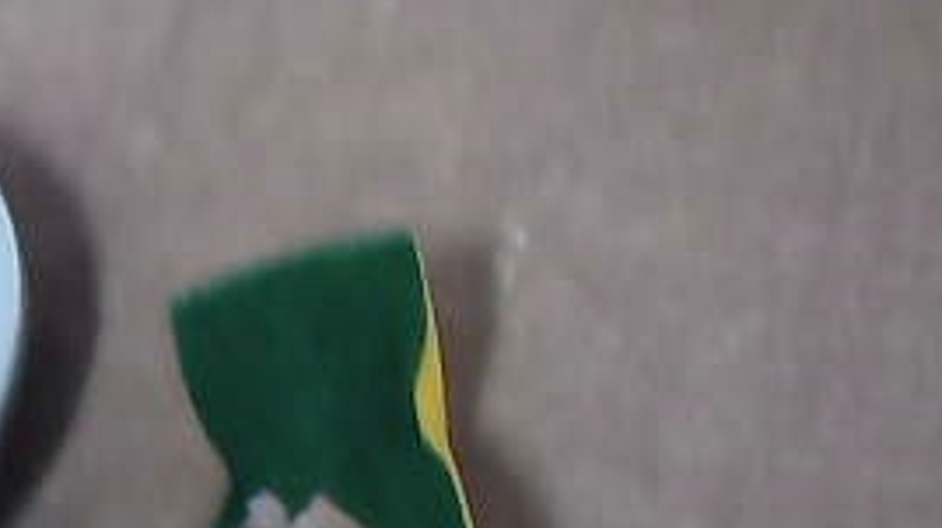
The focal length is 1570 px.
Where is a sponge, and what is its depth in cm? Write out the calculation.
Pixel: (309, 347)
Edge pixels: (231, 477), (447, 433)
Apparent size = √((447 − 231)² + (477 − 433)²) = 220 px
Physical size ≈ 5.3 cm
Distance from the camera = focal length × physical size / apparent size = 1570 × 5.3 / 220 = 37.8 cm
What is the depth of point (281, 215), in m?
0.450
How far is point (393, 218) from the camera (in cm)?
43.5
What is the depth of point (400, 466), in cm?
36.0
